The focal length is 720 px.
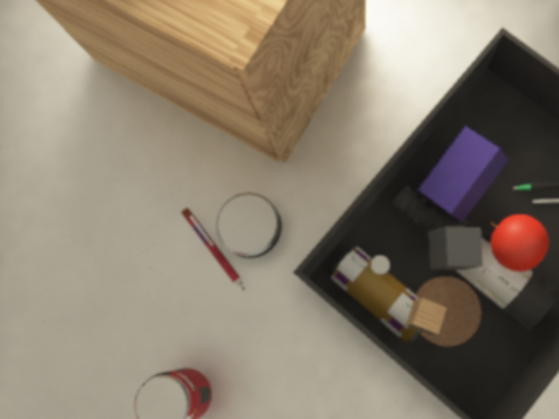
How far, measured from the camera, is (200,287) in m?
0.977

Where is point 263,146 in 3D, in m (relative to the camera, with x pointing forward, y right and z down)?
(0.941, -0.021, -0.083)

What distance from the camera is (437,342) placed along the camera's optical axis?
36.37 inches

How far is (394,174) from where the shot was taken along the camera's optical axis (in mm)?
956

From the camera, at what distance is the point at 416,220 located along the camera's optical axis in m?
0.920

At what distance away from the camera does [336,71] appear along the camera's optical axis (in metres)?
0.986

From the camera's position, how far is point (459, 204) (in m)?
0.858

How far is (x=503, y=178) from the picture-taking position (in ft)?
3.126

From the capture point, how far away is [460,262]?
83.1 centimetres

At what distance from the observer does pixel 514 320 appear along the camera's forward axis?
921mm
